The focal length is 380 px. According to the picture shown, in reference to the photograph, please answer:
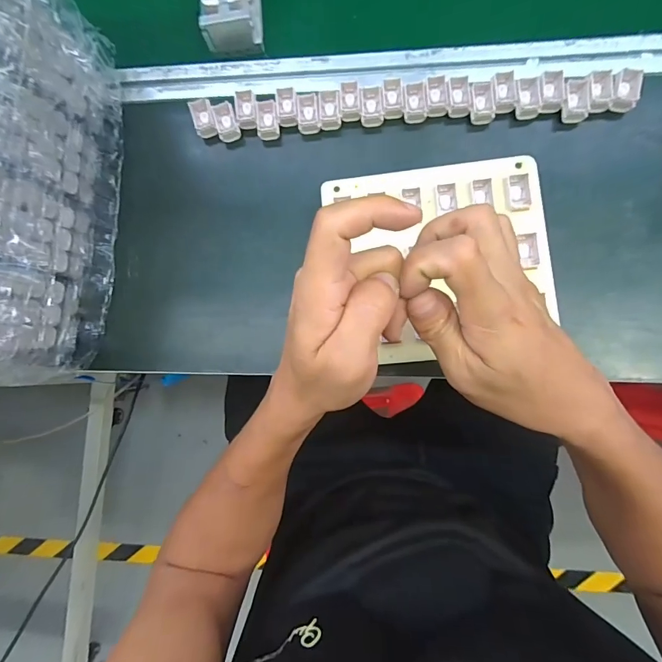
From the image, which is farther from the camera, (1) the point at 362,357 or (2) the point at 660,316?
(2) the point at 660,316

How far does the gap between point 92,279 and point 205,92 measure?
23.1cm

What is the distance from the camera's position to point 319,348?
191 mm

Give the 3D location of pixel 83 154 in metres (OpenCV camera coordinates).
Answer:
(-0.253, -0.180, 0.384)

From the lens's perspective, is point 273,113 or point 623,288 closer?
point 623,288

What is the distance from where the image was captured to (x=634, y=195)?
0.360 m

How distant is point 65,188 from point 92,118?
86mm

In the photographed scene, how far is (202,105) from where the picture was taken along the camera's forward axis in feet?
1.299

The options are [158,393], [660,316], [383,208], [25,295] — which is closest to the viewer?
[383,208]

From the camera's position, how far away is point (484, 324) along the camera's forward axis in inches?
7.58

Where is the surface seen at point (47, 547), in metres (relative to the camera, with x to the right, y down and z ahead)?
(-0.875, 0.669, 1.161)

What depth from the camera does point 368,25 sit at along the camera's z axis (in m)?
0.953

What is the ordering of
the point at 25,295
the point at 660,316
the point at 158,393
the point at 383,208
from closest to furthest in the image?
the point at 383,208, the point at 25,295, the point at 660,316, the point at 158,393

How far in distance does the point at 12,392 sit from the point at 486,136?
1544 millimetres

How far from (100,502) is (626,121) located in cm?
132.3

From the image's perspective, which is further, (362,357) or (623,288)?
(623,288)

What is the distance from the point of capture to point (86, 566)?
984mm

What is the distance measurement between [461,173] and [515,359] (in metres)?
0.224

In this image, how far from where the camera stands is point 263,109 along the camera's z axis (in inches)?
15.45

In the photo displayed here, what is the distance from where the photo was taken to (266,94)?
0.391m

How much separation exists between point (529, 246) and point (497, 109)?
14.7 cm

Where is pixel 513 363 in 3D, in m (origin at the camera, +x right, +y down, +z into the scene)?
(0.095, 0.017, 0.197)

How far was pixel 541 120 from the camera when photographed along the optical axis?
1.256 feet
